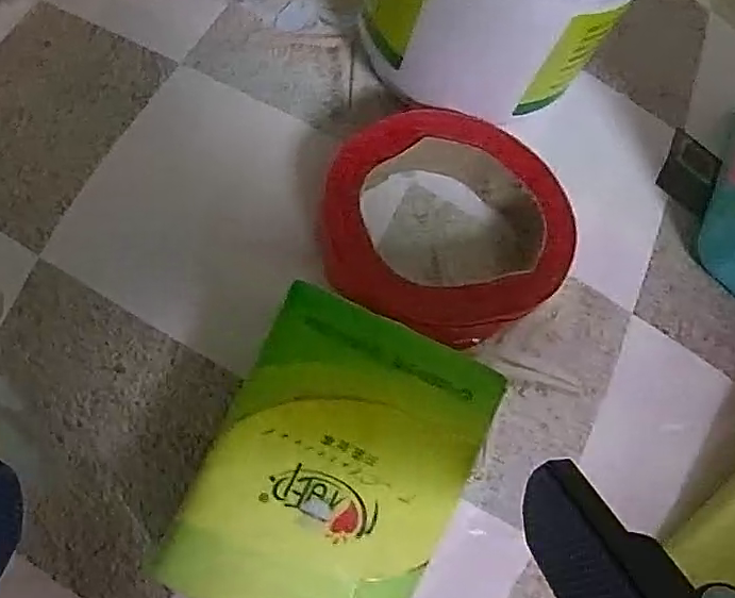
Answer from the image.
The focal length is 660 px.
1. Would you say point (497, 77) is behind point (224, 493), depth-wise, from the camera's view? Answer yes or no.
yes
2. How far is point (326, 87) from me, looking through this camera? Answer in a sentence.
I'd estimate 0.160 m.
3. Please give distance of point (224, 493) from point (497, 77). Tell me briefly.
Somewhere around 0.100 m.
4. Depth to point (381, 150), please. Tell me briefly.
Somewhere near 0.141 m.
5. Looking at this photo, what's the depth of point (406, 401)? Answer in a sentence.
The camera is 0.119 m from point (406, 401).
6. What distance is point (423, 52) from the camera at? Tell me briefly.
Looks like 0.134 m.
7. does the camera sit more than 0.1 m from point (638, 592)
Answer yes or no.
no
